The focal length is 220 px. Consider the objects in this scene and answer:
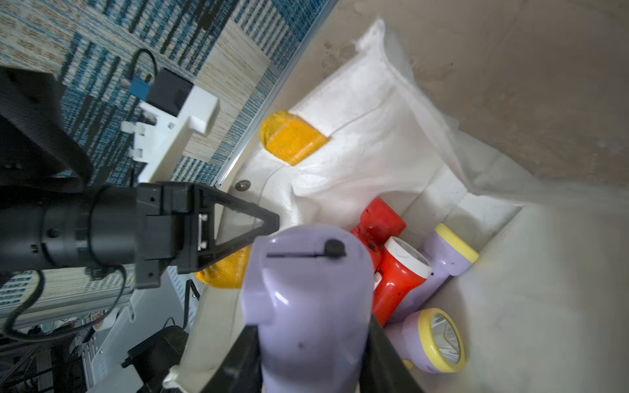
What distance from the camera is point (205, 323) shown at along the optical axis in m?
0.170

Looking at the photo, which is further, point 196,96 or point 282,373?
point 196,96

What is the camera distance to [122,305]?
58.6 centimetres

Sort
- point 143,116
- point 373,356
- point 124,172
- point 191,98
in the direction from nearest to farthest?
point 373,356, point 191,98, point 143,116, point 124,172

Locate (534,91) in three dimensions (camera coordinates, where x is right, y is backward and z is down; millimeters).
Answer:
(243, -239, -105)

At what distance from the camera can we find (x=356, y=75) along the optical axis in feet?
0.318

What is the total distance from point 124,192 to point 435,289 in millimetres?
294

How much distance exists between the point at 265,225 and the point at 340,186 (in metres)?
0.081

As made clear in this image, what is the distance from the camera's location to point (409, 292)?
22.0 centimetres

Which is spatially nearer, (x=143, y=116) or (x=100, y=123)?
(x=143, y=116)

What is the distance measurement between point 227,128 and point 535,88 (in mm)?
499

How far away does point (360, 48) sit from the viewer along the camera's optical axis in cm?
9.2

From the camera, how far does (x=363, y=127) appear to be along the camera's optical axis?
127 millimetres

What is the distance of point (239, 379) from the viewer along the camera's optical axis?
0.060m

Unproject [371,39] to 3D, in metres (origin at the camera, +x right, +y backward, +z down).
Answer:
(0.024, -0.087, -0.057)

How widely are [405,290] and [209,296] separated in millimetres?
179

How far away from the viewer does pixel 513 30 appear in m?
0.256
